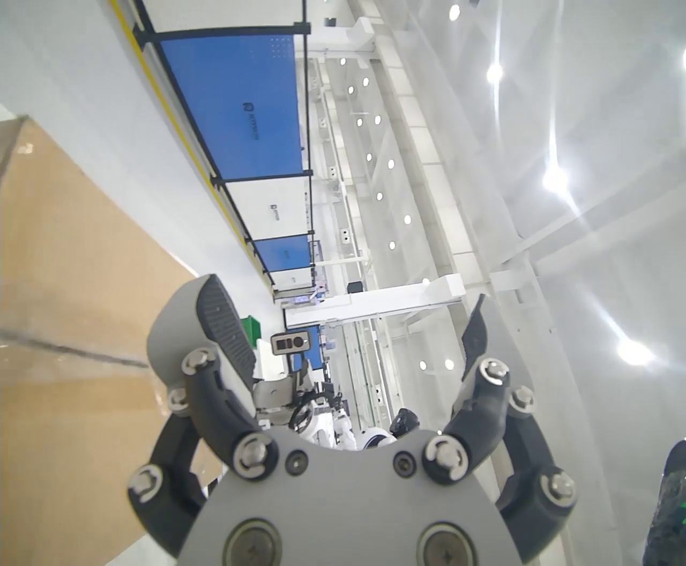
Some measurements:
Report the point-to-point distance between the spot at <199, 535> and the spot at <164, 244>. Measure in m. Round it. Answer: 2.1 m
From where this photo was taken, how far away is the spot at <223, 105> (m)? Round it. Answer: 2.1 m
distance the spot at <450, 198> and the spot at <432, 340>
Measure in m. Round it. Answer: 3.3 m
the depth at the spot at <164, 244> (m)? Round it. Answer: 1.7 m
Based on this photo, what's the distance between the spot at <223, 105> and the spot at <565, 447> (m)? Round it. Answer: 6.6 m
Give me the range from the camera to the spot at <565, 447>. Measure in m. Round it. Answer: 4.0 m
